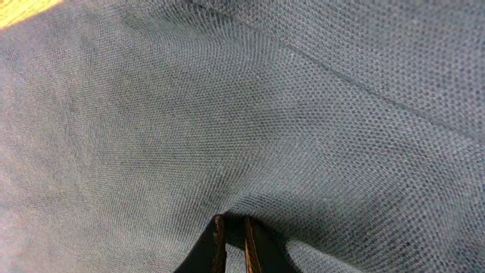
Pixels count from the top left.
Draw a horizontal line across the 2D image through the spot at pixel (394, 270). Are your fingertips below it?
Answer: No.
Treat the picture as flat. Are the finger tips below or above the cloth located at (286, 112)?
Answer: In the picture, the finger tips are below the cloth located at (286, 112).
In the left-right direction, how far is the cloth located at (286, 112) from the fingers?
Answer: It comes to 0.6 inches right.
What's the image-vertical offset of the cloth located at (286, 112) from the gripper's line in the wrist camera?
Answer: That's 1.7 inches up, gripper frame.
